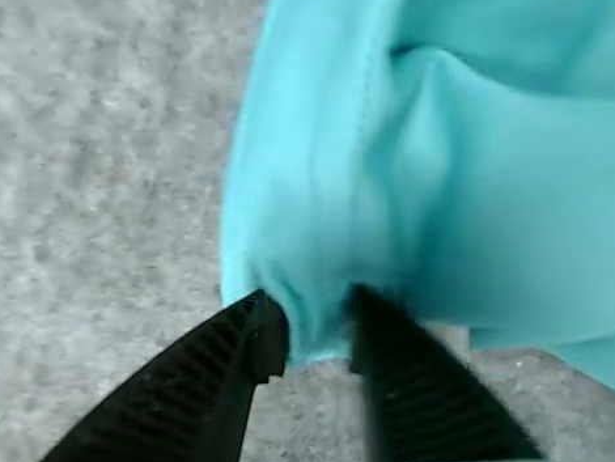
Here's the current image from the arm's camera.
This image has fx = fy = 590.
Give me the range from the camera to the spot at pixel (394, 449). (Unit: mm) 86
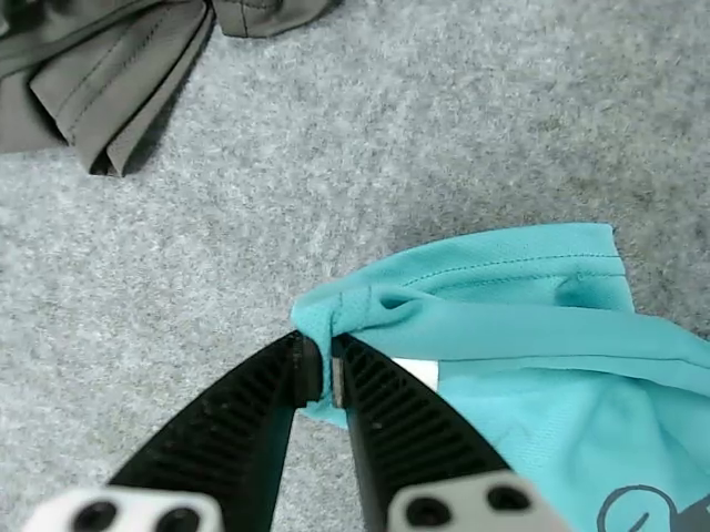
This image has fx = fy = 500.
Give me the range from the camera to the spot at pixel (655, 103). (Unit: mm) 179
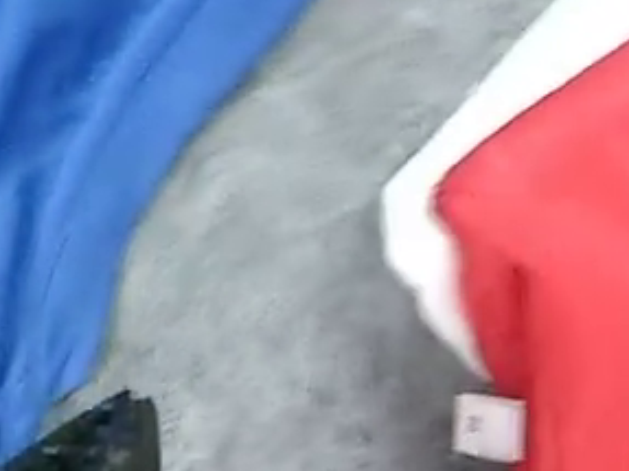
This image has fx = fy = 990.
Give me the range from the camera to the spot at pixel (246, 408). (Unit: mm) 245
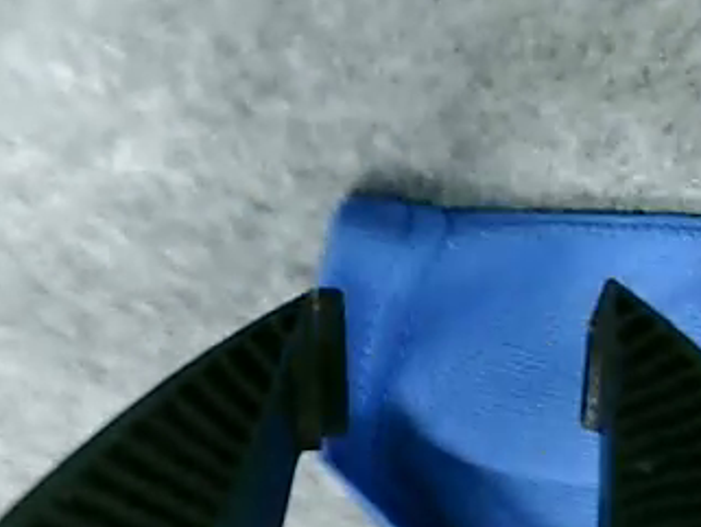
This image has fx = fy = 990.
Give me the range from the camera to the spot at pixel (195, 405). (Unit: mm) 108
